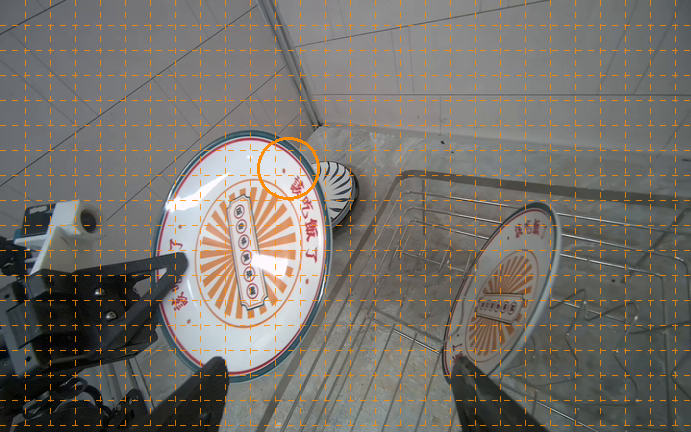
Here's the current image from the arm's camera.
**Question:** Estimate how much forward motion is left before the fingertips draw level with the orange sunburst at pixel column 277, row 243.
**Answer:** I'd say 0.102 m.

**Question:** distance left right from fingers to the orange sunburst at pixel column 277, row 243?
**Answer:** Probably 0.046 m left.

